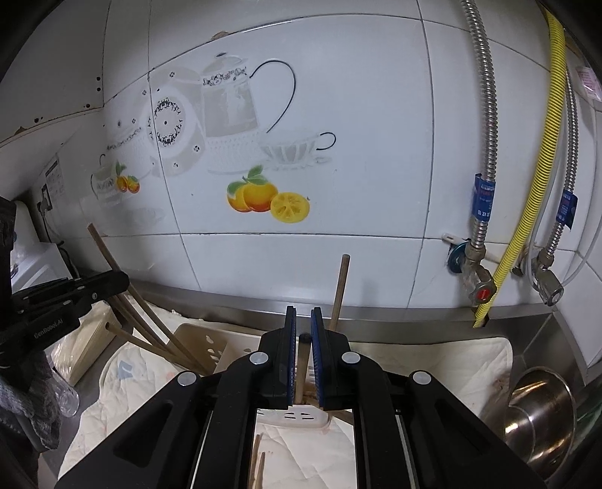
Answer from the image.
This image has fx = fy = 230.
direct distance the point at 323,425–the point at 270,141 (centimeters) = 35.7
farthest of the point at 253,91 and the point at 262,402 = point at 253,91
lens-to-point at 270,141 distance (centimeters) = 21.8
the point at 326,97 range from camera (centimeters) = 18.3
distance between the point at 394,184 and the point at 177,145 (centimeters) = 25.9
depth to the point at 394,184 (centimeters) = 21.5
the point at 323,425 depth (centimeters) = 25.2
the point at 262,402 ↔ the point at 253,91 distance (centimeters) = 25.3
